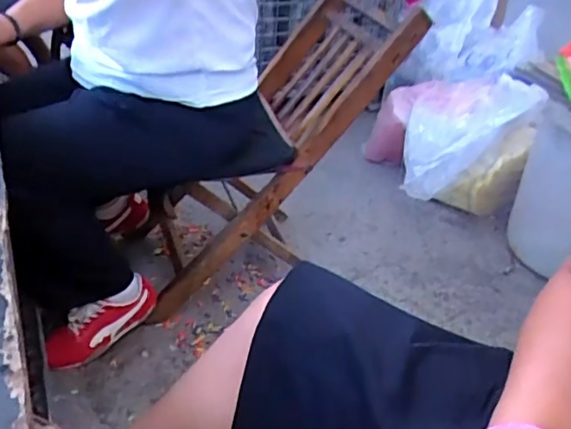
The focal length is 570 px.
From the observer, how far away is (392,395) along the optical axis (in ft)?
1.576

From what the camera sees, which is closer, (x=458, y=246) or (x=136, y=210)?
(x=136, y=210)

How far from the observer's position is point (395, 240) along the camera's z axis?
1458mm

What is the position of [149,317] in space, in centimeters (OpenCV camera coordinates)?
(-28.0, 21.1, 116.3)

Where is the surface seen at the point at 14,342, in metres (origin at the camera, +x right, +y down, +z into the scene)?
(-0.210, 0.099, 0.440)

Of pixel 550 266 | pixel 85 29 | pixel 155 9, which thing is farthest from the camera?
pixel 550 266

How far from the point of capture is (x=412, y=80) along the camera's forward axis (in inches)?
72.49

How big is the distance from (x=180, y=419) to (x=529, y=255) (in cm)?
107.3

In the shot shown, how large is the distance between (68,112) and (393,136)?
1025 millimetres

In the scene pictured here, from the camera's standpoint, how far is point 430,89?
1.661 m

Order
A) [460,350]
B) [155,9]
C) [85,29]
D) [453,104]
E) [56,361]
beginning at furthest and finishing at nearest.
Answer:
[453,104], [56,361], [85,29], [155,9], [460,350]

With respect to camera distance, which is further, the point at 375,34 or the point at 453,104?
the point at 453,104

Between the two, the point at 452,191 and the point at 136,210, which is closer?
the point at 136,210

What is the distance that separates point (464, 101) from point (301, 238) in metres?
0.614

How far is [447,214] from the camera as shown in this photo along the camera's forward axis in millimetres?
1547

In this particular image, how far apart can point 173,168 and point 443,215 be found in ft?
2.827

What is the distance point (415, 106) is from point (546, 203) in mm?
452

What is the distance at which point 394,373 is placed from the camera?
0.493 meters

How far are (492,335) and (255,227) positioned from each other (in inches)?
22.41

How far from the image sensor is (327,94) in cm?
112.2

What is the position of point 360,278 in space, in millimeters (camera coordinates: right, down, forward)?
(180, 154, 1359)

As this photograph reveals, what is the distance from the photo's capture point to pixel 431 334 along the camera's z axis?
0.528m

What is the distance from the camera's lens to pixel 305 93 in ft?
4.005
